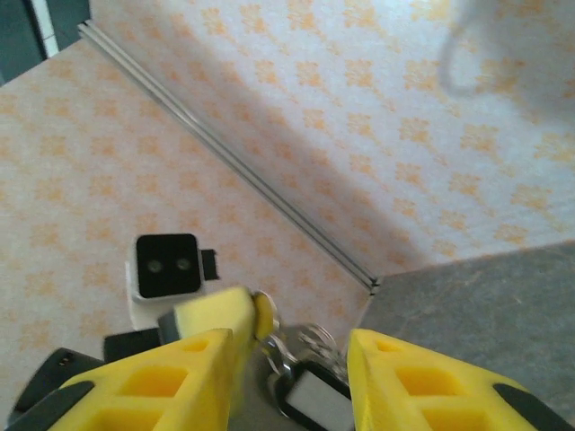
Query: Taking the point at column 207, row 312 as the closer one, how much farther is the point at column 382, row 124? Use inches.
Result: 16.9 inches
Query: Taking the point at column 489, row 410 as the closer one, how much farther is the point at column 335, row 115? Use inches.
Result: 22.3 inches
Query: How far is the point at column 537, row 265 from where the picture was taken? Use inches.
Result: 21.7 inches
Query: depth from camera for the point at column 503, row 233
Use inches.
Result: 23.7 inches
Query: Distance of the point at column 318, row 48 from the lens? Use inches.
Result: 21.4 inches
